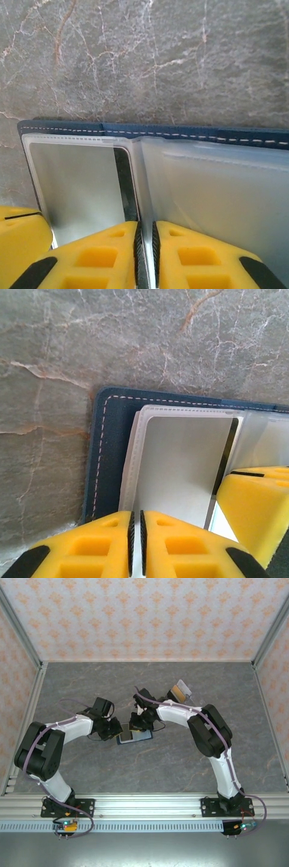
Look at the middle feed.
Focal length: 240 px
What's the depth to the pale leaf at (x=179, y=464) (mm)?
107 mm
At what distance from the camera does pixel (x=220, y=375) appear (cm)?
10.9 cm
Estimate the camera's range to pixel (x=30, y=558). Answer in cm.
5.7 cm
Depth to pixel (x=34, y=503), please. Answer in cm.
8.3 cm
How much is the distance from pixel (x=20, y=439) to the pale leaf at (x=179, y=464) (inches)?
2.6 in
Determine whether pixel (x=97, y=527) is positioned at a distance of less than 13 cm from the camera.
yes
